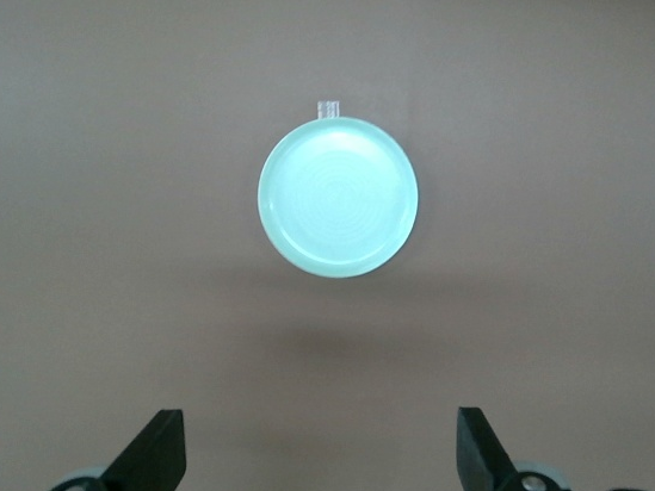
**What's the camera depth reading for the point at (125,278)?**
58.5 cm.

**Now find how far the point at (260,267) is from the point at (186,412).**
21.6 cm.

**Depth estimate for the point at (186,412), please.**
60.3 cm.

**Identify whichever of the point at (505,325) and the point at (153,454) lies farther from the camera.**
The point at (505,325).

